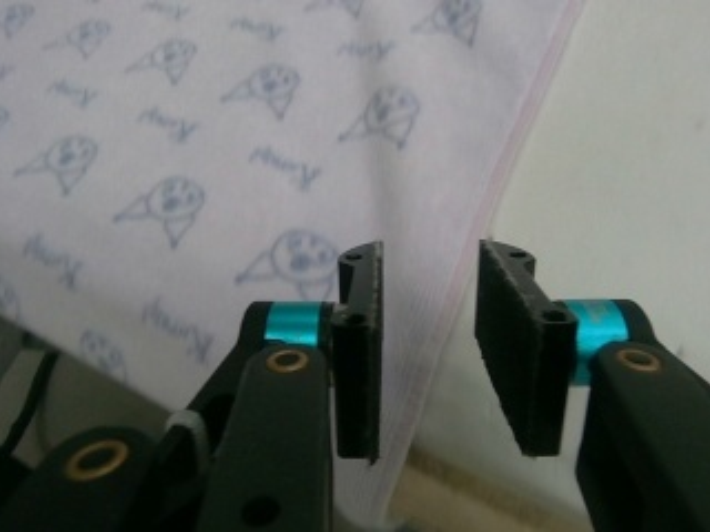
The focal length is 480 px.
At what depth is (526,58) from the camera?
172 millimetres

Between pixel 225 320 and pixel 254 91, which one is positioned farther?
pixel 254 91

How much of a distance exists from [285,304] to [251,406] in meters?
0.026

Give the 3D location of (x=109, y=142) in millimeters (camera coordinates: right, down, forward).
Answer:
(-92, -47, 187)

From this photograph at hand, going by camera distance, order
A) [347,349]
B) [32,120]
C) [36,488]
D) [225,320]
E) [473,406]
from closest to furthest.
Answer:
[36,488] < [347,349] < [473,406] < [225,320] < [32,120]

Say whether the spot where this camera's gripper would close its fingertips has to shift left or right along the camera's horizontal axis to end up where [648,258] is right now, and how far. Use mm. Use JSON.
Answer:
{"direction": "right", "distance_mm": 64}

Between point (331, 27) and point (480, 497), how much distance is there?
0.596 feet

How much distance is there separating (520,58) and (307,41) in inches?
3.36

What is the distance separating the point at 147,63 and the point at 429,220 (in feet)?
0.484

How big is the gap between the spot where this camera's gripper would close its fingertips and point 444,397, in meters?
0.024

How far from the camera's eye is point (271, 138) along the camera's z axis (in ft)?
0.567

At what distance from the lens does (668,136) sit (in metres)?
0.144

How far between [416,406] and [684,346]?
67mm

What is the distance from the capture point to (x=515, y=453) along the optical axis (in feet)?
0.341

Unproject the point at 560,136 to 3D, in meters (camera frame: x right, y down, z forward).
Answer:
(0.066, -0.042, 0.151)

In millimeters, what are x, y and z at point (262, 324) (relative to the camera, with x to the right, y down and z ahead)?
(-15, 10, 81)

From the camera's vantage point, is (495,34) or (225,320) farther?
(495,34)

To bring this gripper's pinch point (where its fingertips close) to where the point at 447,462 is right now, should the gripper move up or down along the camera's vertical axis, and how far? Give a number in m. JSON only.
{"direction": "down", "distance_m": 0.043}

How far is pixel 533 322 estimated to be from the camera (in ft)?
0.242

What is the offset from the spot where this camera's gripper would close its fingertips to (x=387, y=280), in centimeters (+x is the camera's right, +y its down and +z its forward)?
(-0.6, -0.2, 2.4)

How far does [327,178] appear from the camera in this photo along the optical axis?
0.159m

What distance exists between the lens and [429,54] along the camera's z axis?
0.182 meters

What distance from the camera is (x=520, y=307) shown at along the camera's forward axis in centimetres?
8.0

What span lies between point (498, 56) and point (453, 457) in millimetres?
140

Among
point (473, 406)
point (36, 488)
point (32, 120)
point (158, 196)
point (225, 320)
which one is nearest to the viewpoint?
point (36, 488)

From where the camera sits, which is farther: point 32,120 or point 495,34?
point 32,120

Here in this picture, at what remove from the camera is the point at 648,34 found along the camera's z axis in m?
0.168
